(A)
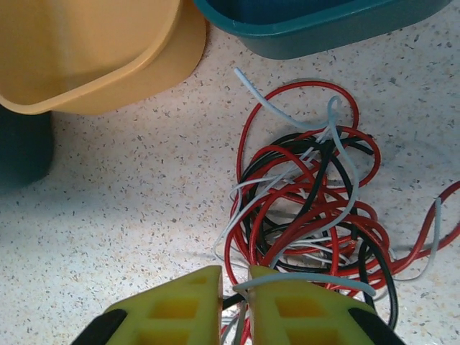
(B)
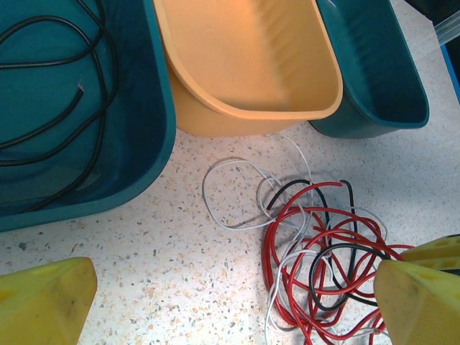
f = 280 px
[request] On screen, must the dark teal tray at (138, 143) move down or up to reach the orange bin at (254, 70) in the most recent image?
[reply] up
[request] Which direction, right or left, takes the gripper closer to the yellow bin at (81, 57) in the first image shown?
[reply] left
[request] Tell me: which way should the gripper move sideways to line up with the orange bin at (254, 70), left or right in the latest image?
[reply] right
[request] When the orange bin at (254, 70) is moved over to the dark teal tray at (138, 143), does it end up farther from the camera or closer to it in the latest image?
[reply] closer
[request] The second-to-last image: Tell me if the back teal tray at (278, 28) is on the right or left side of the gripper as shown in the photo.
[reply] right
